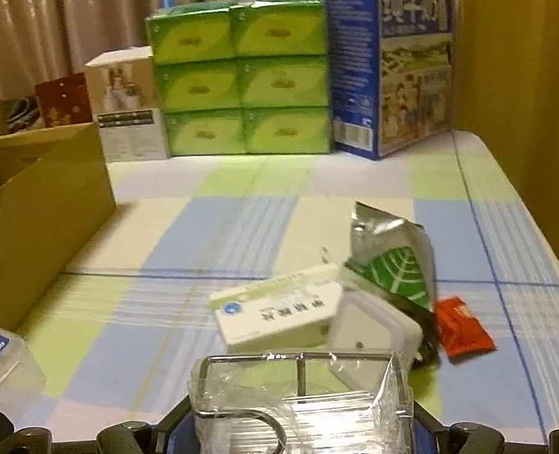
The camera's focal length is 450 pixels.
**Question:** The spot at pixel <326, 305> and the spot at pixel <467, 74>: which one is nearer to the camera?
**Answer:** spot at pixel <326, 305>

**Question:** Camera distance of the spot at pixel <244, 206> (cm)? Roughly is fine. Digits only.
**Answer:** 58

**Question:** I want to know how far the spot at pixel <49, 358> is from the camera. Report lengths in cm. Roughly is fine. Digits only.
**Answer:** 36

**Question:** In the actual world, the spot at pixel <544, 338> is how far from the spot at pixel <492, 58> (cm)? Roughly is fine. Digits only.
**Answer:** 57

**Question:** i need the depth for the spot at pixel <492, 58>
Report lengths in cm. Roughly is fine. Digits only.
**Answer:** 71

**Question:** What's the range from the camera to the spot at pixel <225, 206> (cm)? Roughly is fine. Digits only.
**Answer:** 58

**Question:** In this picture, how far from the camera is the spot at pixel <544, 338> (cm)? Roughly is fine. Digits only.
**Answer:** 34

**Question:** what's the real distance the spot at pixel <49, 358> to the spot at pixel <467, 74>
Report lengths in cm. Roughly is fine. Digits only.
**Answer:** 76

